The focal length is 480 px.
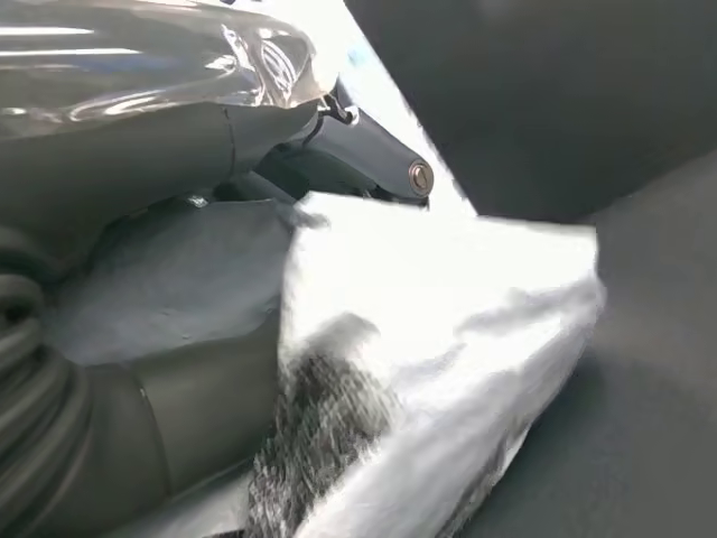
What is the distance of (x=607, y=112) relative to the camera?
185mm

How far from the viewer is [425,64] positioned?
0.206 m

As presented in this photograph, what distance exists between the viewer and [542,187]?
0.674 feet

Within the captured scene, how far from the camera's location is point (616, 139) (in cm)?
18.7

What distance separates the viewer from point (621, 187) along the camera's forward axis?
193 millimetres

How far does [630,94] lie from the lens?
18.0 cm

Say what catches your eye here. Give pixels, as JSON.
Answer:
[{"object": "crinkled white wrapping", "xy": [441, 326]}]

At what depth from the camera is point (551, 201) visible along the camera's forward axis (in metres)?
0.206
